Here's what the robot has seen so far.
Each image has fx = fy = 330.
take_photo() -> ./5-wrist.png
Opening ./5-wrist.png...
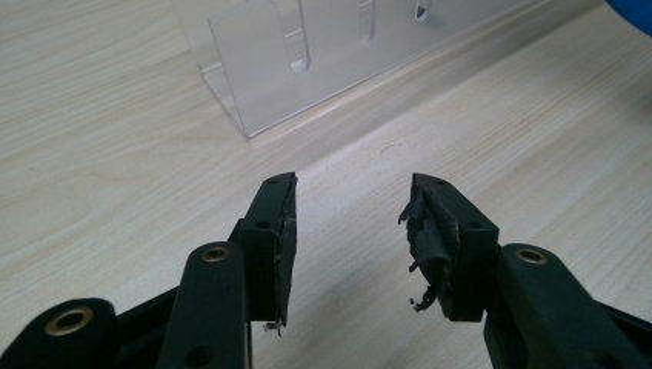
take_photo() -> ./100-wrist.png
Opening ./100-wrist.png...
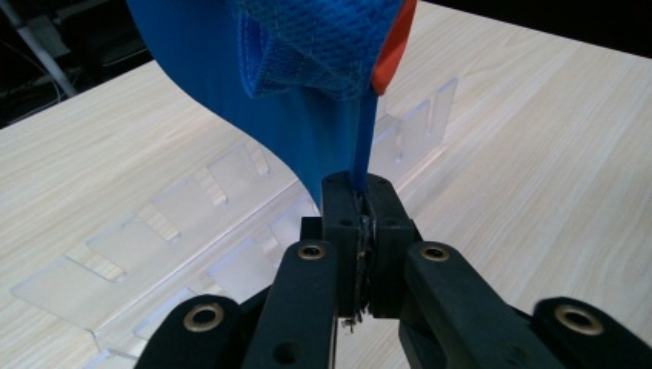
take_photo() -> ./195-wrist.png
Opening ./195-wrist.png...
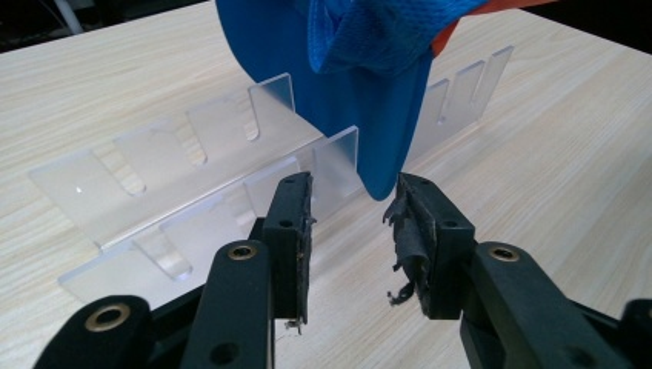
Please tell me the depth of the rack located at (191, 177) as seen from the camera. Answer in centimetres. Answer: 21.3 centimeters
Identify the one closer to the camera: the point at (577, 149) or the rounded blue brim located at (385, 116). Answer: the rounded blue brim located at (385, 116)
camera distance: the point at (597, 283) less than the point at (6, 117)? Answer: yep
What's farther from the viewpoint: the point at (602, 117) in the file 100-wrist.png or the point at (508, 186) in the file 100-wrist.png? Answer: the point at (602, 117) in the file 100-wrist.png
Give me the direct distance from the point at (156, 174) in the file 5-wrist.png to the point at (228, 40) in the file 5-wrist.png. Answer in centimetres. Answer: 8.0 centimeters
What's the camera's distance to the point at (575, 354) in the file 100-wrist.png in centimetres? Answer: 5.0 centimeters
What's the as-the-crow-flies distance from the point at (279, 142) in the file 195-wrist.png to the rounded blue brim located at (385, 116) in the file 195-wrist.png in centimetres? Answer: 10.9 centimeters
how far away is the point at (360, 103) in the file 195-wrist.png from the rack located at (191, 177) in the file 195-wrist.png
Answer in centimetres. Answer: 11.7 centimeters
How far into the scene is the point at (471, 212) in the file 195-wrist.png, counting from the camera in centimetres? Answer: 22.6 centimeters
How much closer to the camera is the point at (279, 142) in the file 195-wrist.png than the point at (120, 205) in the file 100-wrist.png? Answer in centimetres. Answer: 4.1 centimeters
